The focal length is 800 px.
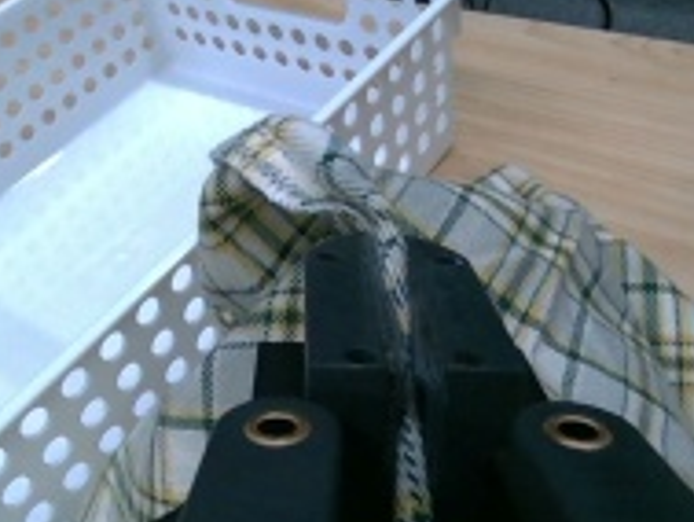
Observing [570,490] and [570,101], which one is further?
[570,101]

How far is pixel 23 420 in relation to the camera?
20.8 cm

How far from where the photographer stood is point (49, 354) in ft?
1.062

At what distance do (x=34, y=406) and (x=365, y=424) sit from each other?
158mm

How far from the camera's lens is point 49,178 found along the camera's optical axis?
1.333 ft

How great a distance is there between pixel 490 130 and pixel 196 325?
0.615 ft

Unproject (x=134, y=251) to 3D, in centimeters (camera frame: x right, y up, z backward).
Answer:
(-9.7, 0.4, -35.8)

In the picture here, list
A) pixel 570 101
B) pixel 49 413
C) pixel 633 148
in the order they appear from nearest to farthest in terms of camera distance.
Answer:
pixel 49 413, pixel 633 148, pixel 570 101

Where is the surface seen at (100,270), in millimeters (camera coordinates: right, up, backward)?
(-111, -4, -354)

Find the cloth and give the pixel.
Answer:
(648, 336)

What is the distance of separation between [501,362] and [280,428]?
2.2 centimetres

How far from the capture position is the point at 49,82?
15.90 inches

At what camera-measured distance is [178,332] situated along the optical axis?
0.249 meters

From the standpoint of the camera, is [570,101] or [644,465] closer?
[644,465]

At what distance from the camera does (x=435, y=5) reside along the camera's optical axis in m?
0.304

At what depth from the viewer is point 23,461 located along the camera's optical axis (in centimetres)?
21.5

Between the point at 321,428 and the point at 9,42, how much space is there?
0.371 m

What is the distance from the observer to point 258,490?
6.2 centimetres
